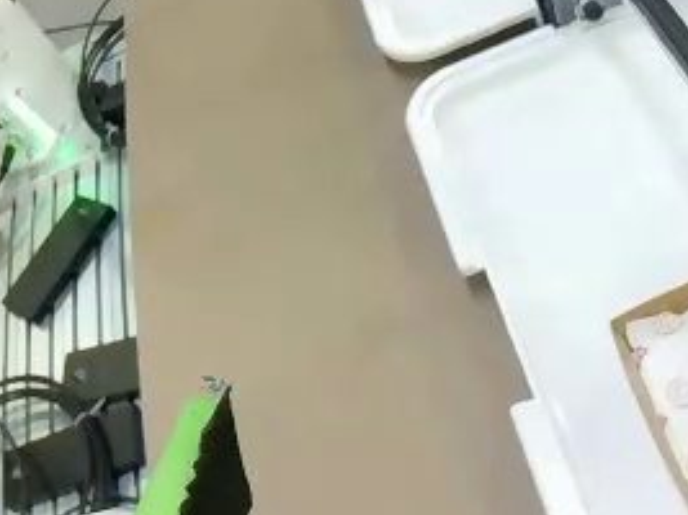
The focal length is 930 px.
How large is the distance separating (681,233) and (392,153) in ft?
0.751

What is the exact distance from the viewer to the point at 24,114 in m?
1.054

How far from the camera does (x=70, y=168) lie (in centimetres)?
106.9

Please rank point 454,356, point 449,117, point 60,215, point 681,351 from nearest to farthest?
1. point 681,351
2. point 454,356
3. point 449,117
4. point 60,215

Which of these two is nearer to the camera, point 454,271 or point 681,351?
point 681,351

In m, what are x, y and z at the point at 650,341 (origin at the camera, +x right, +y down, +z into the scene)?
(0.170, 0.048, 0.504)

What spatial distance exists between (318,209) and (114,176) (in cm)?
42.6

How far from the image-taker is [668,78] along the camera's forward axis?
2.024 feet

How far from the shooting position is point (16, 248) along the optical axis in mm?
1035

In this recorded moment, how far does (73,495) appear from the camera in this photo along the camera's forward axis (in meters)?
0.800

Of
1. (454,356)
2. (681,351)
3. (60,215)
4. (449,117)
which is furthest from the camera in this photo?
(60,215)

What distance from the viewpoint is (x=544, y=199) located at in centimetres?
60.2

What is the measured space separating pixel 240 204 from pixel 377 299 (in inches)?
6.24

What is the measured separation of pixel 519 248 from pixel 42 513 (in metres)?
0.501

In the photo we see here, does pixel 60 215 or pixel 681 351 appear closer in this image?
pixel 681 351

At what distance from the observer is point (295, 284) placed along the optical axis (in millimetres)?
655

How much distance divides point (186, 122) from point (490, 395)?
39.5 cm

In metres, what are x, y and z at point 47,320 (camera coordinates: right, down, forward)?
(-0.311, 0.068, 0.953)

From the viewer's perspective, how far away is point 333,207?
680mm

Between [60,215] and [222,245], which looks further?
[60,215]

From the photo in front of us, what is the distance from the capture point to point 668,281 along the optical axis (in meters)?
0.533

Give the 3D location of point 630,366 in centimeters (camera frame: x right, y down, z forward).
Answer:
(15.7, 6.2, 50.1)

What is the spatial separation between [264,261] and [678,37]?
1.235ft
